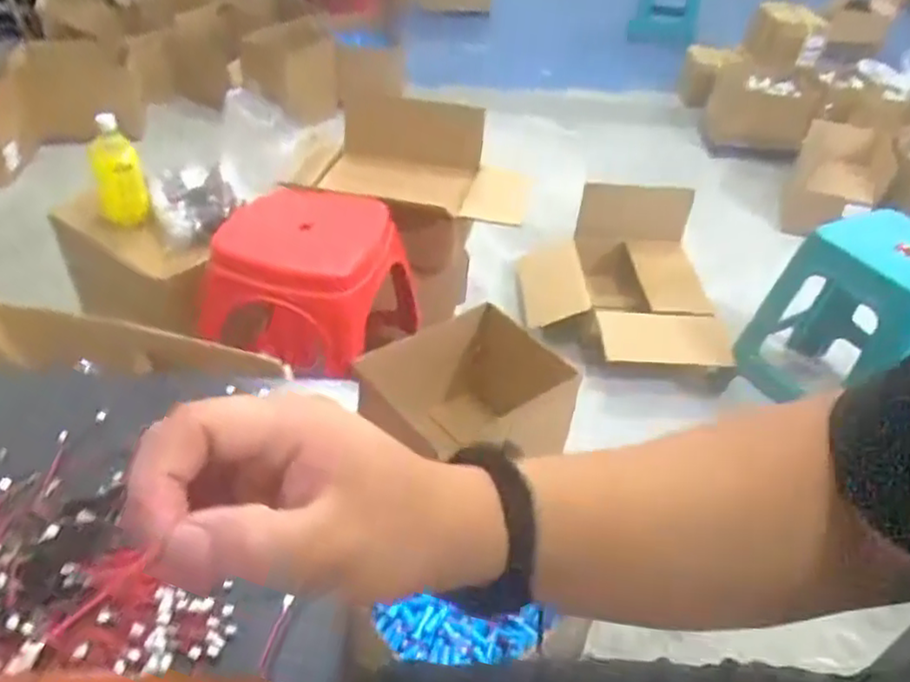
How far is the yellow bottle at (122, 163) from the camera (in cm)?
118.0
